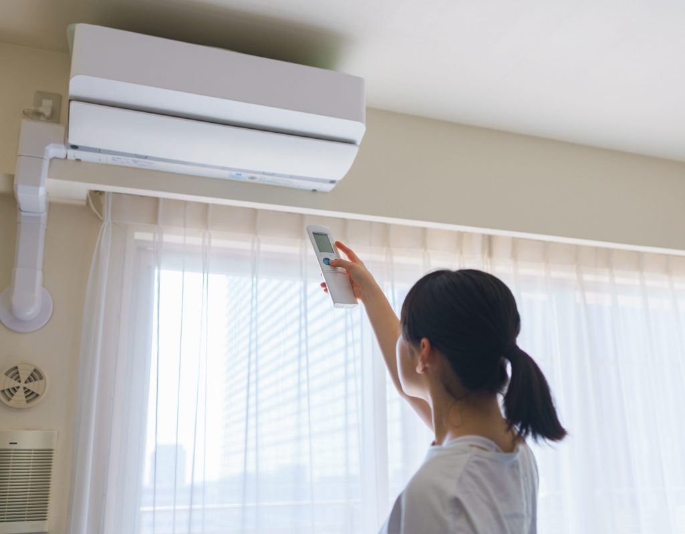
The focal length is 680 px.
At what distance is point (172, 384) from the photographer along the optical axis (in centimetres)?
203

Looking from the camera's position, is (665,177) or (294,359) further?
(665,177)

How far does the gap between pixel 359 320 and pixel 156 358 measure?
0.67 meters

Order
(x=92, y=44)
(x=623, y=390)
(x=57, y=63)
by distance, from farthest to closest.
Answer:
(x=623, y=390) → (x=57, y=63) → (x=92, y=44)

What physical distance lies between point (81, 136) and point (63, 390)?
73 centimetres

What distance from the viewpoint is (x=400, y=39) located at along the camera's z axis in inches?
76.5

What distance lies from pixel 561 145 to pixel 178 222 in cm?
146

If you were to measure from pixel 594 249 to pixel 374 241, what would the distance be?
96 centimetres

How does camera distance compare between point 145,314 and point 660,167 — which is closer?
point 145,314

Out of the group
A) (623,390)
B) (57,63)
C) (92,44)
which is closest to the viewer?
(92,44)

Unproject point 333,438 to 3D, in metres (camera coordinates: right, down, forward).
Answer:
(-0.03, 0.55, 2.16)

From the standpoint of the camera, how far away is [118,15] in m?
1.81

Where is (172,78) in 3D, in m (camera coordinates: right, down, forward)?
(-0.43, -0.48, 1.72)

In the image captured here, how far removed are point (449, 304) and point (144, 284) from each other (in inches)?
54.7

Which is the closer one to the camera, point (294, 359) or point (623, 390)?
point (294, 359)

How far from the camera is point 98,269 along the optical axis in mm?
2014

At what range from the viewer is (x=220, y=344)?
6.93 feet

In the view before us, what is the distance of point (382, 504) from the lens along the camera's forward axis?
2.18m

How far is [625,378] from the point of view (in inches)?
104

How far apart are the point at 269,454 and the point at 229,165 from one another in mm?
878

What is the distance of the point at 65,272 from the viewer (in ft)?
6.64

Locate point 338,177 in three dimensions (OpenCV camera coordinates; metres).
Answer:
(-0.01, -0.27, 2.05)

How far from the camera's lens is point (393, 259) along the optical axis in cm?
243
